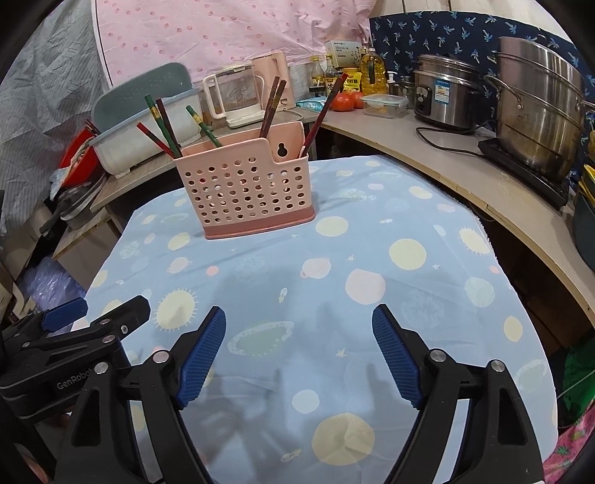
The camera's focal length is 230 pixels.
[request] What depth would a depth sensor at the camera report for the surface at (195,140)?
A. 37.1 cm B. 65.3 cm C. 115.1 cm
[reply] B
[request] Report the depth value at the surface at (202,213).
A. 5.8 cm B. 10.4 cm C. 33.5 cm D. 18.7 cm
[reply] C
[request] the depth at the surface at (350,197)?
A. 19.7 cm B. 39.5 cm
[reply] B
